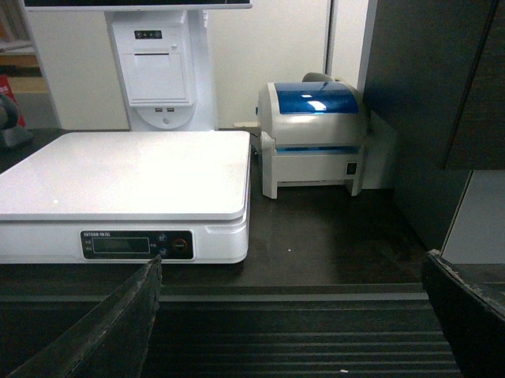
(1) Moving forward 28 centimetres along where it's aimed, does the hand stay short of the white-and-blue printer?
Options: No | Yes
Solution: Yes
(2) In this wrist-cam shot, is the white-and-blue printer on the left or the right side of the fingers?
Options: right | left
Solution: right
